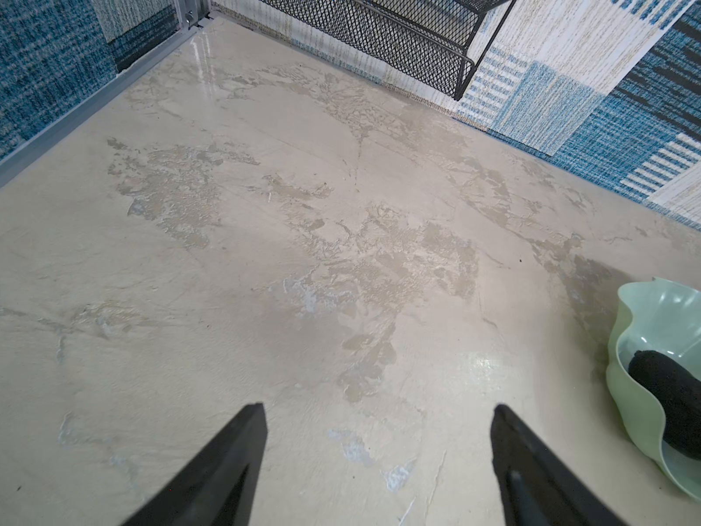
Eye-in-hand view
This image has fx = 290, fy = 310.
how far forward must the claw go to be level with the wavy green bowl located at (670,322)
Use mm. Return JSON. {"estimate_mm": 209}
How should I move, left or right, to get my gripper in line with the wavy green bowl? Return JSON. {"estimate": "right"}
